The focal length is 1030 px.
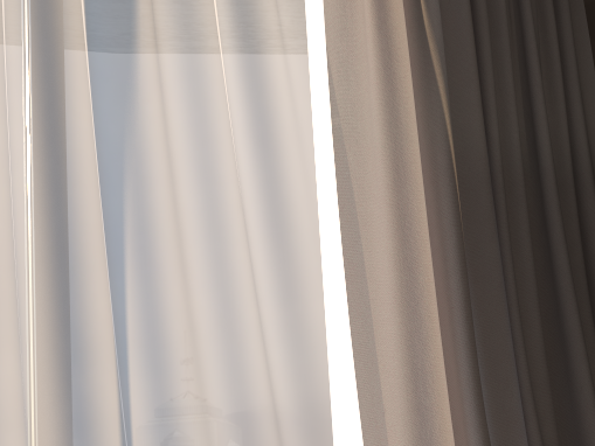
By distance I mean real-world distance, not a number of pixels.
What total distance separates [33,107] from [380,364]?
95 cm

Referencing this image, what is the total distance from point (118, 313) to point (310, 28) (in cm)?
89

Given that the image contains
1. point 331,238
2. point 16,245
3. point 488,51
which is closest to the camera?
point 16,245

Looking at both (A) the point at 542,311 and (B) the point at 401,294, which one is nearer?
(B) the point at 401,294

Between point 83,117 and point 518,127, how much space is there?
1.26 m

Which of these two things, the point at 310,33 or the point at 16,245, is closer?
the point at 16,245

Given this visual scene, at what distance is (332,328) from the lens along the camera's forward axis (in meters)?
2.48

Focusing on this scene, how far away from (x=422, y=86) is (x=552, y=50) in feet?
1.94

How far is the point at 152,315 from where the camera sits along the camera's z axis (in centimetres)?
226

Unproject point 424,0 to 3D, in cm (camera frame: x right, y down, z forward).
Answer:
(35, -61, 284)

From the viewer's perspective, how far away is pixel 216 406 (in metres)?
2.30

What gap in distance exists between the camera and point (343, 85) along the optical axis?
2.65 m

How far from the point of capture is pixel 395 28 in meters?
2.75

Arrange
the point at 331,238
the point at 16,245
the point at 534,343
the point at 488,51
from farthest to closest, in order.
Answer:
the point at 488,51 → the point at 534,343 → the point at 331,238 → the point at 16,245

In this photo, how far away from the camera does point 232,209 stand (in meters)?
2.39

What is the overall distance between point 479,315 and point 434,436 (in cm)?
38

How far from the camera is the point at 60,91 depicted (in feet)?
7.39

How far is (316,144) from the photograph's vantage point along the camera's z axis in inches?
103

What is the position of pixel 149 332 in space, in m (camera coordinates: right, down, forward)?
(-0.30, 0.23, 2.26)

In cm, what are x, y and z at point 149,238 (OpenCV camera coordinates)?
(-30, 4, 229)

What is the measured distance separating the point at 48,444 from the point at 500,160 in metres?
1.39

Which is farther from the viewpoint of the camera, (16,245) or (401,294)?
(401,294)

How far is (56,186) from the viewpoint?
2.22m
